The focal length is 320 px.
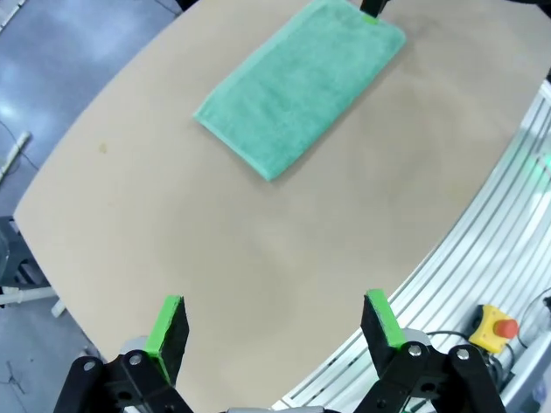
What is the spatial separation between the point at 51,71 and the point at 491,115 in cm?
228.3

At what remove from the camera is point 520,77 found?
0.444m

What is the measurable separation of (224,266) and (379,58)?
41.3 cm

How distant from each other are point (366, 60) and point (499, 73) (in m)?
0.268

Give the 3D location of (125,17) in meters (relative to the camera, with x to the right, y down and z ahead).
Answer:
(-0.926, -1.182, 1.564)

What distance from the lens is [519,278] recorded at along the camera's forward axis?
0.532m

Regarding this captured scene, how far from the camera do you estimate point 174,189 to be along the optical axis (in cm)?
47.1

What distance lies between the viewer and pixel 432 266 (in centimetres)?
55.6

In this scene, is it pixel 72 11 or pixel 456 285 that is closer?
pixel 456 285

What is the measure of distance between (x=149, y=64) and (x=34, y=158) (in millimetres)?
1577

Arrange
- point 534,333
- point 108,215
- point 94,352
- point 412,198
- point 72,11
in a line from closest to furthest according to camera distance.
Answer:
1. point 412,198
2. point 108,215
3. point 534,333
4. point 94,352
5. point 72,11

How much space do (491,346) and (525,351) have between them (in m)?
0.182

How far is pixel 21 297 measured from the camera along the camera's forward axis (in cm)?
96.6

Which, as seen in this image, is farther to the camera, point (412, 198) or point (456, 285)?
point (456, 285)

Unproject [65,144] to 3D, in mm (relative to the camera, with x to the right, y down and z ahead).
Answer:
(-399, -120, 502)

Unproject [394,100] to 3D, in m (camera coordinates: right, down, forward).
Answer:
(0.188, -0.167, 0.458)

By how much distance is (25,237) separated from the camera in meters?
0.490

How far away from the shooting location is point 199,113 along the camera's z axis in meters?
0.481

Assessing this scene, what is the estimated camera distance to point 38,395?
132.2 centimetres

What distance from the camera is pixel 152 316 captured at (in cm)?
45.1

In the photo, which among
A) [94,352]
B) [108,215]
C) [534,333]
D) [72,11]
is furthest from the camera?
[72,11]

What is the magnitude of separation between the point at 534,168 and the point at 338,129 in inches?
20.26
